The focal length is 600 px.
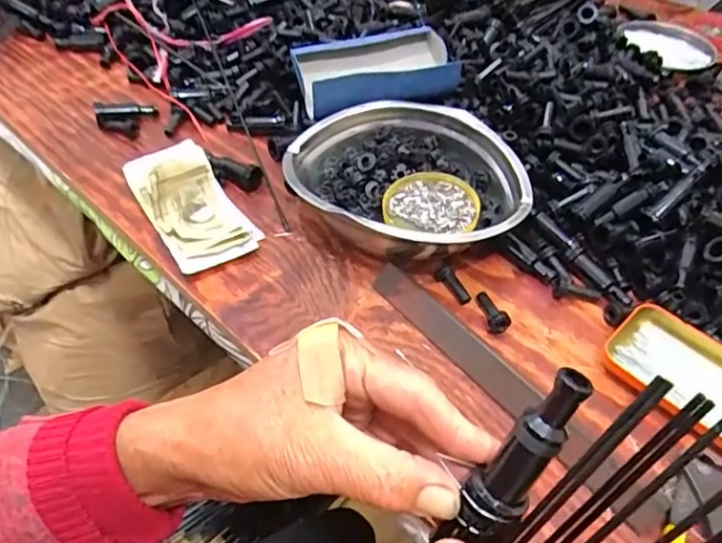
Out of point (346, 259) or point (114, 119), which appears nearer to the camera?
point (346, 259)

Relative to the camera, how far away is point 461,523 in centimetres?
23.4

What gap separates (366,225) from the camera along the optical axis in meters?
0.48

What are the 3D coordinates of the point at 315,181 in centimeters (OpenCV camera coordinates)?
(-4.5, -8.9, 59.0)

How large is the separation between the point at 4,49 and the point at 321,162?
49.9 cm

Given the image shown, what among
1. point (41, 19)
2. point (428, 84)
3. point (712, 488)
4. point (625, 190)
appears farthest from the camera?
point (41, 19)

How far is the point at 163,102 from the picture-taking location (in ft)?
2.26

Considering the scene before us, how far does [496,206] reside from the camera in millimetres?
566

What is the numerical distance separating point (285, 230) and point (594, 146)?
310 millimetres

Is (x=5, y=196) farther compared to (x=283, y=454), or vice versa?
(x=5, y=196)

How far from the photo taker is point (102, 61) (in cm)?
75.8

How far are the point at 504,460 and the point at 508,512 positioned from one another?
0.02 m

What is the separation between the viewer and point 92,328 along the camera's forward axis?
3.425 ft

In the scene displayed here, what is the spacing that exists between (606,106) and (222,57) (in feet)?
1.48

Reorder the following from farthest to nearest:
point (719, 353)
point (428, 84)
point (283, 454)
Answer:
point (428, 84) → point (719, 353) → point (283, 454)

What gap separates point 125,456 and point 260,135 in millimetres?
468

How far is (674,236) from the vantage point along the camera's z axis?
1.775 feet

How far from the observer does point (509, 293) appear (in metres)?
0.52

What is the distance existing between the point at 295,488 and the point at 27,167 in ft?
2.86

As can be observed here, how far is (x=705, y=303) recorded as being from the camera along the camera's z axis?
478 mm

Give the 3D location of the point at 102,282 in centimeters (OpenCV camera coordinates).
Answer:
(-42.4, 1.8, 98.3)

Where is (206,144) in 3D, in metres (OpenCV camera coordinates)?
(-0.169, -0.139, 0.656)

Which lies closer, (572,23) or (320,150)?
(320,150)
